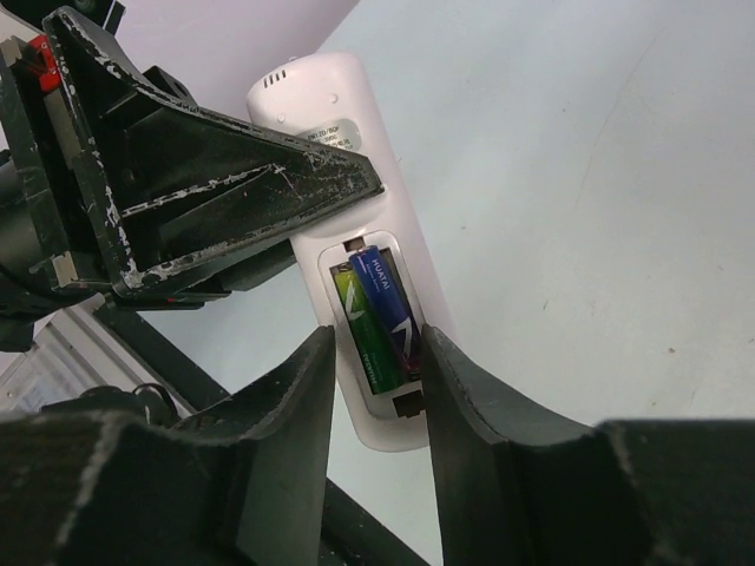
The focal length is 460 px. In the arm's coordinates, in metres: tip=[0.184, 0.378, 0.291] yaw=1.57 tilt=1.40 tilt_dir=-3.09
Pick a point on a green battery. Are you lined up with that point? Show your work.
Green battery: at (383, 372)
Going straight down, the gripper lands at: (384, 344)
Offset right in the picture ≈ -0.002 m
Offset up in the picture ≈ -0.008 m
Picture right, in the arm's axes = (cos(yaw), sin(yaw)) = (cos(1.57), sin(1.57)) = (0.001, 1.000)
Picture up, in the arm's axes = (-sin(yaw), cos(yaw)) = (-1.000, 0.001)
Move = offset right × picture right + offset up × picture up = -0.002 × (0.001, 1.000) + (-0.008) × (-1.000, 0.001) = (0.008, -0.002) m
Goal = tip + move = (0.184, 0.378) + (0.008, -0.002) = (0.192, 0.376) m
Distance to move = √(0.008² + (-0.002)²) = 0.008 m
Lined up (within 0.02 m)? 0.008 < 0.02, so yes
